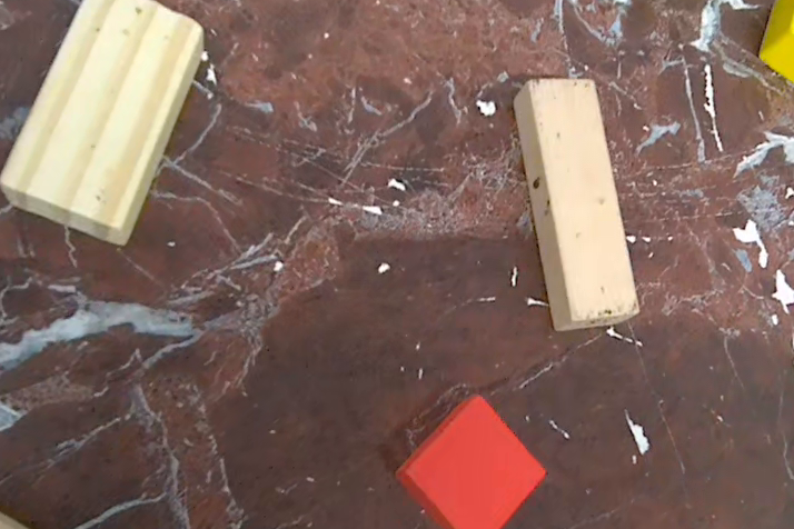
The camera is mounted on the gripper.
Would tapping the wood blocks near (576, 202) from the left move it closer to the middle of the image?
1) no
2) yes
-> 1
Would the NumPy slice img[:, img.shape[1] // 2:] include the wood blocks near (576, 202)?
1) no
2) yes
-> 2
